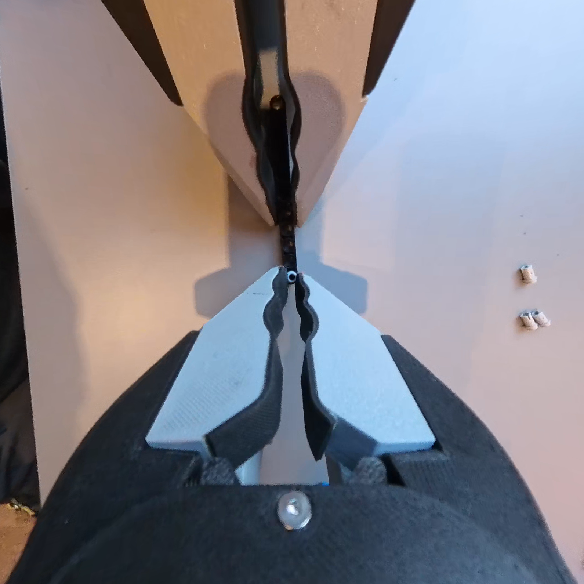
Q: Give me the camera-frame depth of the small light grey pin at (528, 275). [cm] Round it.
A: 16 centimetres.
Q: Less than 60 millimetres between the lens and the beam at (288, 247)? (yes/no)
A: no
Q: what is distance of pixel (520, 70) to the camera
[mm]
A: Close to 153 millimetres.
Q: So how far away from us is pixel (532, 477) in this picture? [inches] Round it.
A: Close to 7 inches.
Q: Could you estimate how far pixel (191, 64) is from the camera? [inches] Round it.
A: 4 inches from the camera.
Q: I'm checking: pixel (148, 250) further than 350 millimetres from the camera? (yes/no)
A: no
